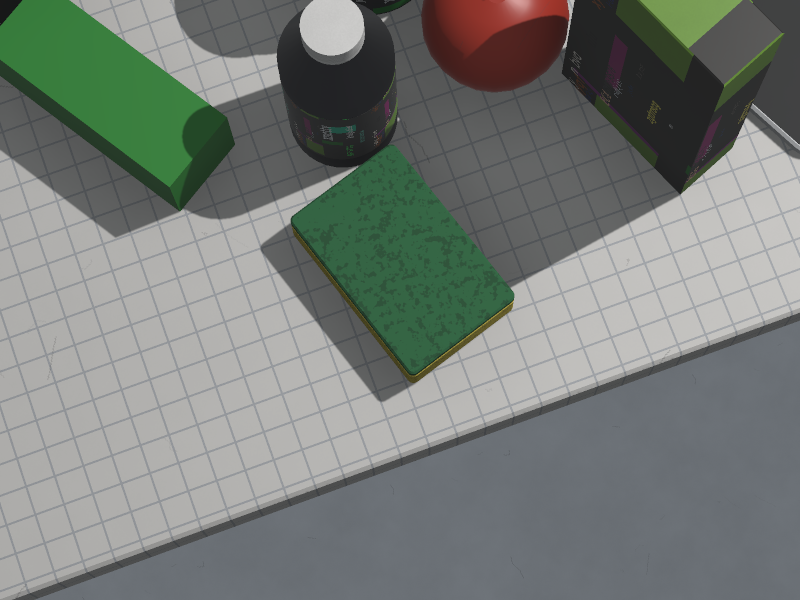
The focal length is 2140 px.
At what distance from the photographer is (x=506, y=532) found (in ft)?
6.58

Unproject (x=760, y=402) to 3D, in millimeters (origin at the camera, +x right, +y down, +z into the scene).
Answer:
(341, 97, 2031)

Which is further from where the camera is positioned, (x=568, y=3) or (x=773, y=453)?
(x=773, y=453)

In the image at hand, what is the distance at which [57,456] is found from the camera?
109.0 cm

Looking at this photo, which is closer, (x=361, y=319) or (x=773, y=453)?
(x=361, y=319)

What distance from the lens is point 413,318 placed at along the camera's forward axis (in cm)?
107.6

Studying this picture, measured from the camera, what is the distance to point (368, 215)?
1.09 meters

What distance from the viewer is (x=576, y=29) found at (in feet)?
3.47

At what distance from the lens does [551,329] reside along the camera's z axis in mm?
1101

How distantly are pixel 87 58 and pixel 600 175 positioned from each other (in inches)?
10.69

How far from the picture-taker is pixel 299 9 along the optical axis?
1143mm

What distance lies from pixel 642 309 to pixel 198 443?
23.7 cm

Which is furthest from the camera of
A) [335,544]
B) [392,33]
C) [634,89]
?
[335,544]

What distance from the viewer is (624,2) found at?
974 mm

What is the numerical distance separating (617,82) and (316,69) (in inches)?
6.16

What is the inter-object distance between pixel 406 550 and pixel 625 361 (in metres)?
0.94

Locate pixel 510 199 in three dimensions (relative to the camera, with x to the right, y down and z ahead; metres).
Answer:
(0.058, -0.052, 1.117)
